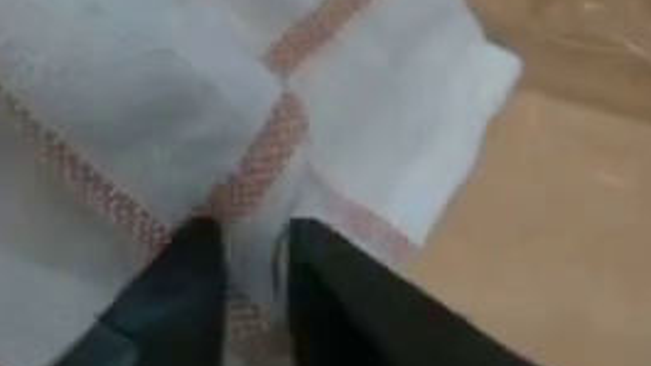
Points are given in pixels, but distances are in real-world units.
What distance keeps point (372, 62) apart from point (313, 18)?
1.5cm

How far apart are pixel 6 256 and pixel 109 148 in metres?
0.027

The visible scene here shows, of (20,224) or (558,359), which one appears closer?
(20,224)

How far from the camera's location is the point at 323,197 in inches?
5.87

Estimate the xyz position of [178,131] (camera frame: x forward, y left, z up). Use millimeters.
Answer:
(127, 24, 8)

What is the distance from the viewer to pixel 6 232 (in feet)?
0.425

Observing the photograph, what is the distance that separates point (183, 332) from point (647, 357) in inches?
7.24

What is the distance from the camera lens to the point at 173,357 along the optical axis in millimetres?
65

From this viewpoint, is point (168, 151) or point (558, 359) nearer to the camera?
point (168, 151)

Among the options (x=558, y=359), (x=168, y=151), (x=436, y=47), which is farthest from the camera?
(x=558, y=359)

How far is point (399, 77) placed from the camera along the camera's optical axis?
0.156m

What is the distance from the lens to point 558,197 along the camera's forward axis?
0.659ft

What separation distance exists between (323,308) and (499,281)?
0.112 m

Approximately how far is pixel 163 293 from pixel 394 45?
0.091m

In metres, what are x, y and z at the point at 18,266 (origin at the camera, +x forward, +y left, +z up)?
(0.132, 0.053, -0.015)

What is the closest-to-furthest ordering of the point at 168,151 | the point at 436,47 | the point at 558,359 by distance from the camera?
the point at 168,151
the point at 436,47
the point at 558,359

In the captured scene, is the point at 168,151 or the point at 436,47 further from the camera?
the point at 436,47

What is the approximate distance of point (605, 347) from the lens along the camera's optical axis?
0.217 metres

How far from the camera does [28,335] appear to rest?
134 millimetres

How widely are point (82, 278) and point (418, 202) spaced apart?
0.216 feet

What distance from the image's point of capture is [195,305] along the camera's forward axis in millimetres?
75

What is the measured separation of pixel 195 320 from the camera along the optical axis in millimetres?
72

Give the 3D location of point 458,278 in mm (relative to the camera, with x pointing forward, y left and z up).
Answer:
(189, -29, -21)
